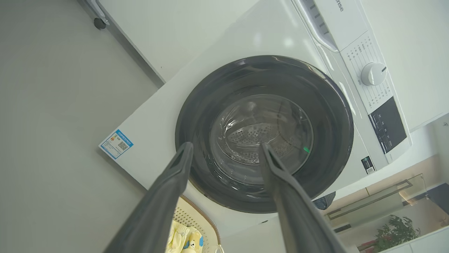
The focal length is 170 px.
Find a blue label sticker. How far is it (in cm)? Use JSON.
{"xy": [117, 144], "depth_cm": 53.0}
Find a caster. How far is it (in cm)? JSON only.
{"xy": [99, 24], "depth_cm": 98.2}
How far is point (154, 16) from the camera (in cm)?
96.7
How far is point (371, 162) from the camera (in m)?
0.508
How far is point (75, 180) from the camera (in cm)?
48.7
